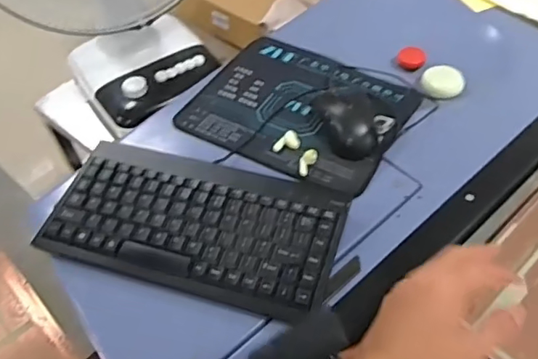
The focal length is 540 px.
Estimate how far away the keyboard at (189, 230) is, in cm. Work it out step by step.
Edges: (69, 187), (333, 264)
Real size ≈ 28.0 cm
Apparent size = √((333 - 69)² + (264 - 187)²) = 275 px
Depth = focal length × real size / apparent size = 540 × 28.0 / 275 = 55.0 cm
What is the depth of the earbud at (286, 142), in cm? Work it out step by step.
Edges: (273, 145), (300, 145)
Real size ≈ 3.2 cm
Apparent size = 300 - 273 = 27 px
Depth = focal length × real size / apparent size = 540 × 3.2 / 27 = 64.0 cm
